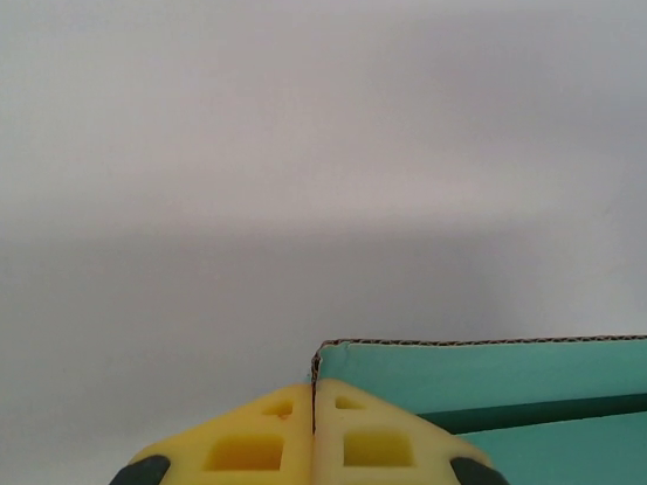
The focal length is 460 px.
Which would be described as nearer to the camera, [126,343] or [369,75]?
[126,343]

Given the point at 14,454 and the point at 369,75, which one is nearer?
the point at 14,454

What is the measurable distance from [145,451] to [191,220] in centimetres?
13.4

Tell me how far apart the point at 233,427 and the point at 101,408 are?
0.113 m

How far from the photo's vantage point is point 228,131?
0.207 metres

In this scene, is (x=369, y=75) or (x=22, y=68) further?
(x=369, y=75)

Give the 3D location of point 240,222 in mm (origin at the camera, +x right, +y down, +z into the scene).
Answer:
(-36, -9, 197)

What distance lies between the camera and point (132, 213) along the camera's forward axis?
0.182 metres

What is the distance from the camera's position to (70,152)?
7.12 inches

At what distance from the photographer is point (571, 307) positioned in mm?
244

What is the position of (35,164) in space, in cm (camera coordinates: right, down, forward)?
(-11.4, -3.1, 17.5)

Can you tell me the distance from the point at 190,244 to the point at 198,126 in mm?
55

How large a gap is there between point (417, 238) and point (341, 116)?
0.236ft

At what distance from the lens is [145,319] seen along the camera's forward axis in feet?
0.567

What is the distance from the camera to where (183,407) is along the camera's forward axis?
169 mm

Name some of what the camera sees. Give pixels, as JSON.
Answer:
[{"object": "paper box", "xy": [498, 380]}]

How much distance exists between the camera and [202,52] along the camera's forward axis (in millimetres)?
214

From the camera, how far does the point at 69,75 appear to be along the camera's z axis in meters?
0.189
